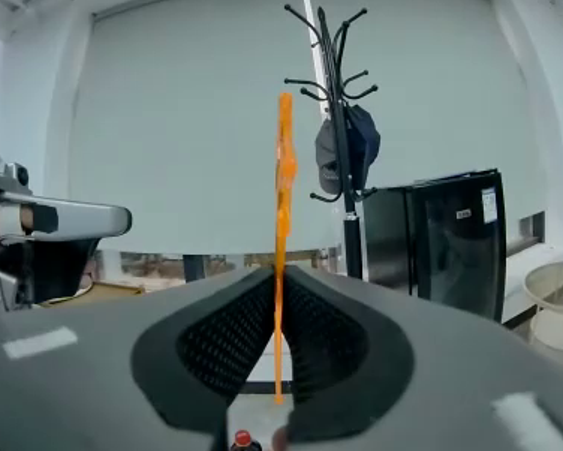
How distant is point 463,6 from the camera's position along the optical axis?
85.5cm

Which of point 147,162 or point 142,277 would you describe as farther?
point 142,277

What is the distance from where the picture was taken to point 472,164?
1.075 metres

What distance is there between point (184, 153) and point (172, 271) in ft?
2.506

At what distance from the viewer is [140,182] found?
1.160 metres

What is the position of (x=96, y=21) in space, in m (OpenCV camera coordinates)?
(-1.507, -1.434, 0.964)

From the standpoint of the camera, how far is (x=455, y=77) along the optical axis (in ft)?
3.213

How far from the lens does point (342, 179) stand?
66.8 centimetres

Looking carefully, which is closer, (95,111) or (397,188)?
(397,188)

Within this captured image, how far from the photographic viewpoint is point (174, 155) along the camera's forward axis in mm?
1127

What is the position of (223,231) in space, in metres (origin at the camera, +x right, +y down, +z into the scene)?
(-0.300, 0.038, 1.189)

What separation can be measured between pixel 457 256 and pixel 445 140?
843mm

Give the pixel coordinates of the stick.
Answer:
[280, 185]

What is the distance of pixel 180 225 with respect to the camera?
1.192m

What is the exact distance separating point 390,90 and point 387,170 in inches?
18.07

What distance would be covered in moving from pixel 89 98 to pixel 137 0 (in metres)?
0.818

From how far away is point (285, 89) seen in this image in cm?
104.9

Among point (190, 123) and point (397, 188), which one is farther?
point (190, 123)
